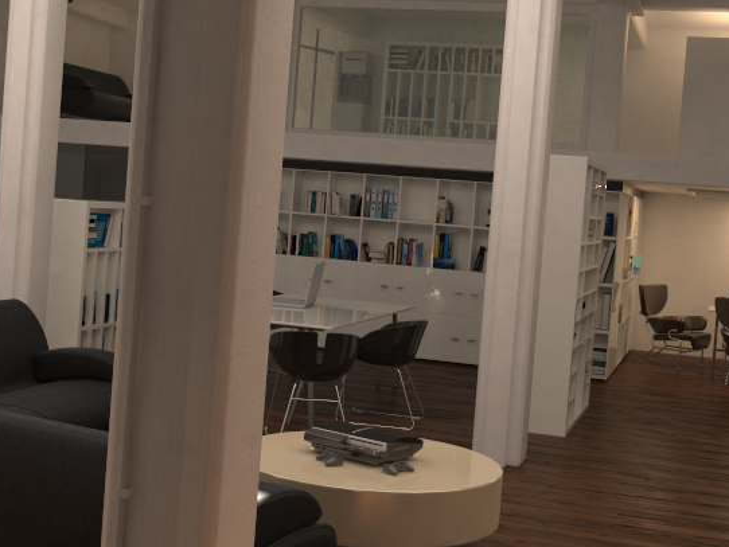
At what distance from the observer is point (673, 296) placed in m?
19.6

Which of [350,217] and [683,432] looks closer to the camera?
[683,432]

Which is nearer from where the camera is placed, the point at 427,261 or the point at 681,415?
the point at 681,415

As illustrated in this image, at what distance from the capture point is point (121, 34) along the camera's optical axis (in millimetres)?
22304

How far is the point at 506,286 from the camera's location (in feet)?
32.4

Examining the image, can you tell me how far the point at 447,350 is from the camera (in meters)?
16.2

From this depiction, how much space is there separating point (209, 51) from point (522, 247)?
6369 millimetres

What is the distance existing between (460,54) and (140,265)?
43.6 ft

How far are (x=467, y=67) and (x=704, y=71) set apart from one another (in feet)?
10.6

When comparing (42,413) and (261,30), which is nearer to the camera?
(261,30)

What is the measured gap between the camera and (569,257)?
1144cm

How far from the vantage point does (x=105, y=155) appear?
886 inches

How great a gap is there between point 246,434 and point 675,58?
16.8 metres

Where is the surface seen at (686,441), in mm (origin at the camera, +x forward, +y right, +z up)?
(11757, 3172, -1652)

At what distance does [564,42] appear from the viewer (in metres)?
16.2

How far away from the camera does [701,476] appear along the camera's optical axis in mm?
10167

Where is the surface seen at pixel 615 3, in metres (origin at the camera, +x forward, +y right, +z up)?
(15.72, 3.34, 3.60)

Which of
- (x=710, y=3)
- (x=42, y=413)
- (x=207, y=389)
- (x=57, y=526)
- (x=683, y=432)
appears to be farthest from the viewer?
(x=710, y=3)

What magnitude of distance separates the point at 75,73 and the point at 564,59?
8.68m

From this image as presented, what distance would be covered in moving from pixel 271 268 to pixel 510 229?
596 cm

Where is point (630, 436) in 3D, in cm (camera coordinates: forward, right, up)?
(1182, 263, -161)

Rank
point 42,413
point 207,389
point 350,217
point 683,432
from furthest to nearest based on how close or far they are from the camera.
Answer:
point 350,217, point 683,432, point 42,413, point 207,389

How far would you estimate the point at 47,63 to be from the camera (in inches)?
443
